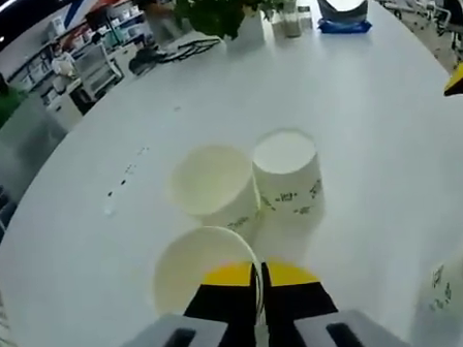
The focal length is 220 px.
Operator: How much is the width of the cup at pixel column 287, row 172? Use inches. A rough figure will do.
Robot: Approximately 2 in.
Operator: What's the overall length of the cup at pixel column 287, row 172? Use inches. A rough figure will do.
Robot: Approximately 3 in.
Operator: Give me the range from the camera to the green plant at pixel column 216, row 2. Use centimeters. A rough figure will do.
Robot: Approximately 47 cm.
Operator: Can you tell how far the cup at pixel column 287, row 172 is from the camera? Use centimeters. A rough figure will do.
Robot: Approximately 15 cm.
